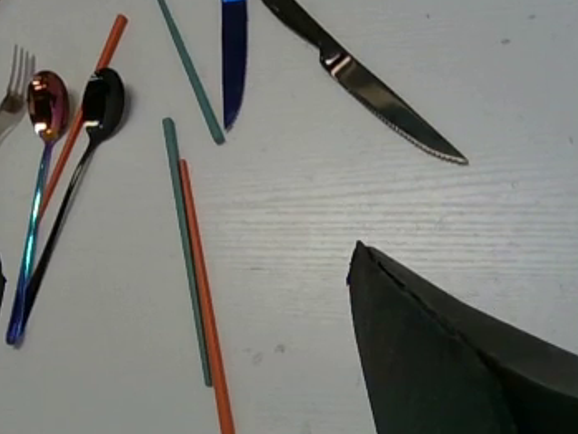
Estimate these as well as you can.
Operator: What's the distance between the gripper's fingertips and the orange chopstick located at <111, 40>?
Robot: 39.1 cm
